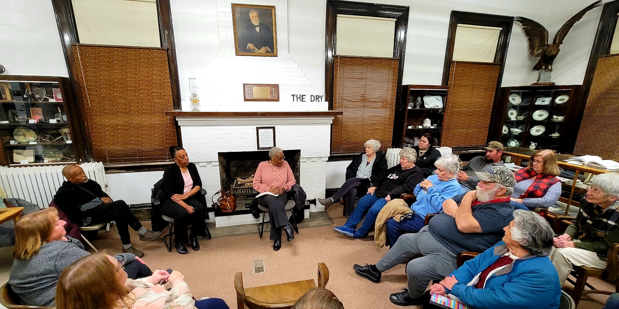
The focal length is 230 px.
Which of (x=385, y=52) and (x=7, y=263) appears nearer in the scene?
(x=7, y=263)

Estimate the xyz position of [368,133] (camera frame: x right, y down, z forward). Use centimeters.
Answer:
(98, -34, 386)

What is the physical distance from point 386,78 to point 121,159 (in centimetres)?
399

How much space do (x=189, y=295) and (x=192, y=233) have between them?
5.28 ft

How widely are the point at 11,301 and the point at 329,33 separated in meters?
3.79

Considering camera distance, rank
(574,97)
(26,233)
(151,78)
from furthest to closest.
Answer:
(574,97) → (151,78) → (26,233)

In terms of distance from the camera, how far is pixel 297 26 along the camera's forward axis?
3289 mm

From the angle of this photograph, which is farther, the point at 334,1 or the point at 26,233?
the point at 334,1

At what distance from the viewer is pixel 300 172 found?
347cm

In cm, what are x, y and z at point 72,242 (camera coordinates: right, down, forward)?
(-159, 59, 157)

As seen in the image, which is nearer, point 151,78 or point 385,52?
point 151,78

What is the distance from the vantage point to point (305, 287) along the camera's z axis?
1.47 metres

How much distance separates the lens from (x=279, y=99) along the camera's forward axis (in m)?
3.23

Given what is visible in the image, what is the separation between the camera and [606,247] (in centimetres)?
169

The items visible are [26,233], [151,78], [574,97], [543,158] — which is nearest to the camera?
[26,233]

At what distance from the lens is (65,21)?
8.92 ft

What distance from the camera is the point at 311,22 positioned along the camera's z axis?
333 cm

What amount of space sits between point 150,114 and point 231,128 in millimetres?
1090

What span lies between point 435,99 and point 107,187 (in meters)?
5.07

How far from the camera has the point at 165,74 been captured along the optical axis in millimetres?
3045

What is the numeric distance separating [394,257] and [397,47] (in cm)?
311

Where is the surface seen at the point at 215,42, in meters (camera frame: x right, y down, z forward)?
(-1.25, -1.49, 3.12)

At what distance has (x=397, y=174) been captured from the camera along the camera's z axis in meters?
2.93
